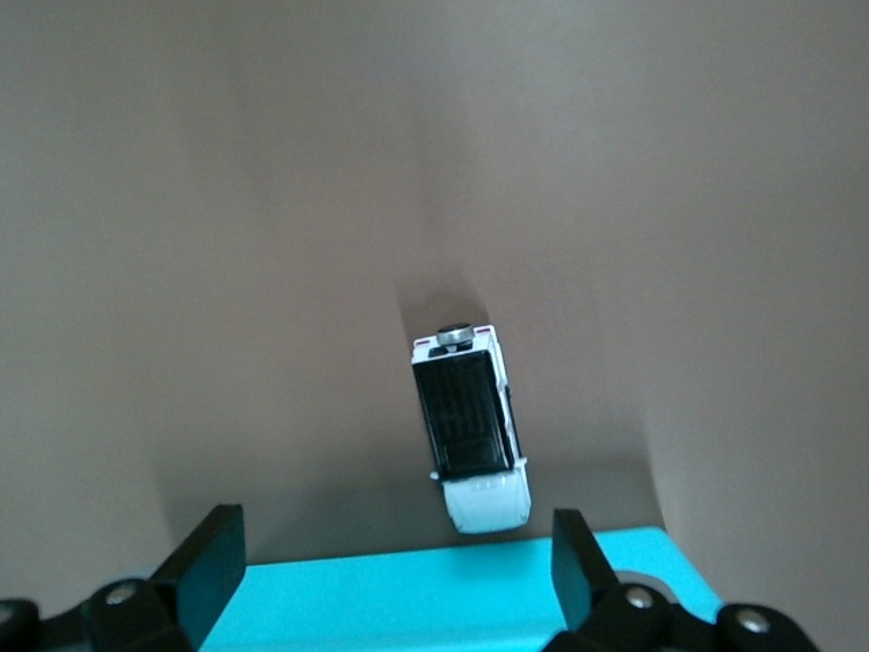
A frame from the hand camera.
Which side of the fingers is the jeep at <471, 429> on, and how far over?
A: 0.03 metres to the right B: 0.03 metres to the left
A

What is the forward (approach-axis) distance from the jaw tips to the jeep at <471, 429>?
A: 0.26 metres B: 0.13 metres
B

